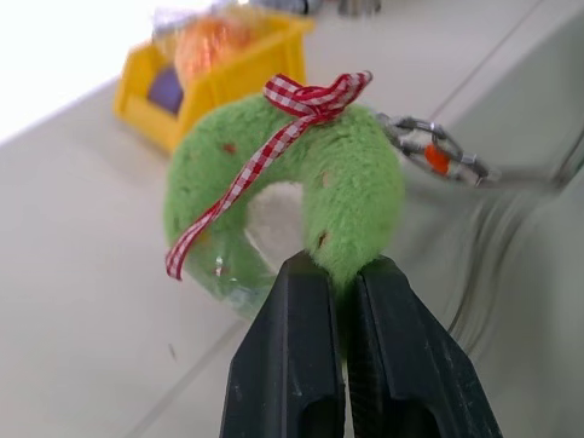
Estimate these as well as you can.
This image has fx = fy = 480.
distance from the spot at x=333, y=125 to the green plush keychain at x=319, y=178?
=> 11 mm
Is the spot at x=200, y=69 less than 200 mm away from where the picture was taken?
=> no
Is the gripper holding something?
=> Yes, it is.
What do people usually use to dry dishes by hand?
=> A tea towel.
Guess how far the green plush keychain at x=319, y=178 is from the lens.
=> 92 mm
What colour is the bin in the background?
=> The bin in the background is yellow.
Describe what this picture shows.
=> A dark two-fingered gripper holds a fuzzy green plush ring with a red and white checked ribbon bow and a metal chain, with a yellow bin on a pale surface behind it.
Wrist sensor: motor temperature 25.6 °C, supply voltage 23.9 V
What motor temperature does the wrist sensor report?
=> 25.6 °C
